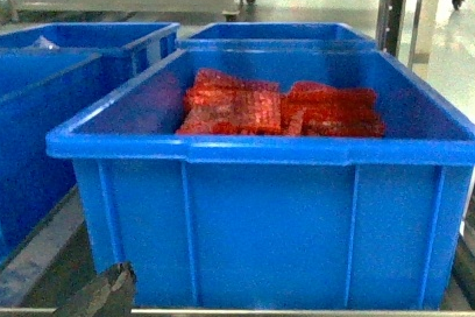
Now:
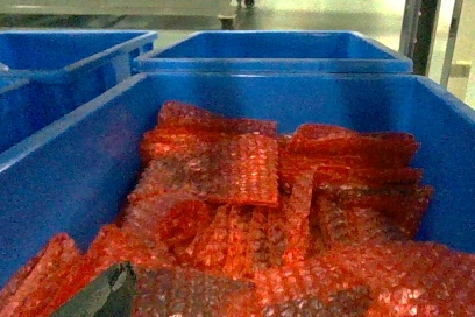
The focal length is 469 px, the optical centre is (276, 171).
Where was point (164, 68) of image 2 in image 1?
[198, 46]
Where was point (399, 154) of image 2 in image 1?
[363, 103]
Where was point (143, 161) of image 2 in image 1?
[186, 108]
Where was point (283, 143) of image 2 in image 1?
[283, 97]
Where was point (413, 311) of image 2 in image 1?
hidden
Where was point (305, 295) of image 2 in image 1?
hidden
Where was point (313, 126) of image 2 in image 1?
[304, 83]
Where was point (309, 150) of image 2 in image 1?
[301, 100]
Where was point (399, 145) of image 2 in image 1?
[363, 96]
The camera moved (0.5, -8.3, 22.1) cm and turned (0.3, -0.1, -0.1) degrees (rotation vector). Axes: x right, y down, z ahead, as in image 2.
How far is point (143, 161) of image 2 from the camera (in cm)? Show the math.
In image 1: (186, 108)
Lens distortion: small
Corrected for the turn = (186, 108) rotated by (-0.3, 0.1, 0.1) degrees = (187, 110)
Shift in y = 110 - 161 = -51 px
Pixels from centre = 110 - 171 = -61 px
Depth = (focal length * move down - pixels from centre * move ahead) / shift = (469 * (-8.3) - (-61) * 22.1) / (-51) = (-3892.7 - (-1348.1)) / (-51) = -2544.6 / (-51) = 49.9 cm
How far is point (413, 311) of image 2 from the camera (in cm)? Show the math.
In image 1: hidden, so can't triangulate
Estimated depth ≈ 26.0 cm
